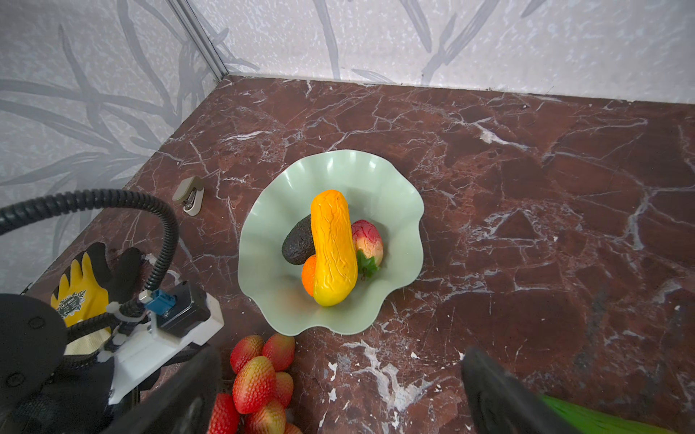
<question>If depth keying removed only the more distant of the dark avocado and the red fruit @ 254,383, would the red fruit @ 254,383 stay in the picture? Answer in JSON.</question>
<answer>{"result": "yes"}</answer>
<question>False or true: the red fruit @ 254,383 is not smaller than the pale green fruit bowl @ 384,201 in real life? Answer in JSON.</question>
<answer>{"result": "false"}</answer>
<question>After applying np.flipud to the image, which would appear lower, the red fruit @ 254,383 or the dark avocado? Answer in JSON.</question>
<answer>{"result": "the dark avocado"}</answer>
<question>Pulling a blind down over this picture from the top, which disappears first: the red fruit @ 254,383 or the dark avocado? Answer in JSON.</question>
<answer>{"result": "the dark avocado"}</answer>
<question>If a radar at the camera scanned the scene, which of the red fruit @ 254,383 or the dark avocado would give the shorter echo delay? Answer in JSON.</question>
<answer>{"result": "the red fruit"}</answer>
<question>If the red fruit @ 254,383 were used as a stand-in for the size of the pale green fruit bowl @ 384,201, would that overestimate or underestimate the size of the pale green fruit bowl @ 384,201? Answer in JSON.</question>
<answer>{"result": "underestimate"}</answer>
